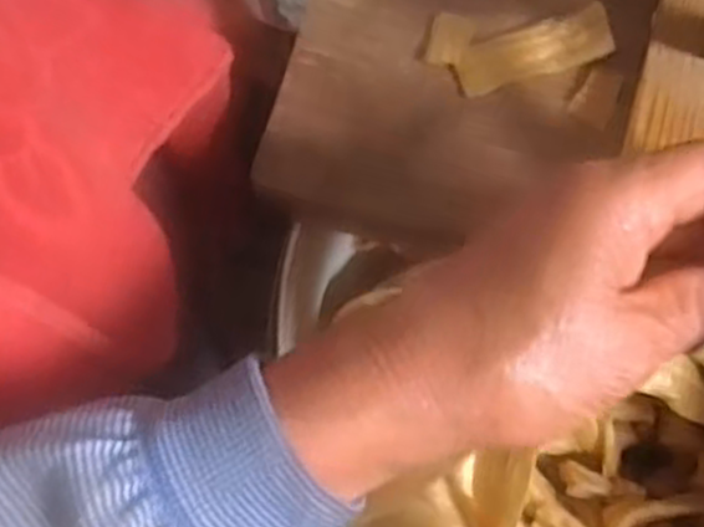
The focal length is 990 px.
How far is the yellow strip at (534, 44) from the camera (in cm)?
41.6
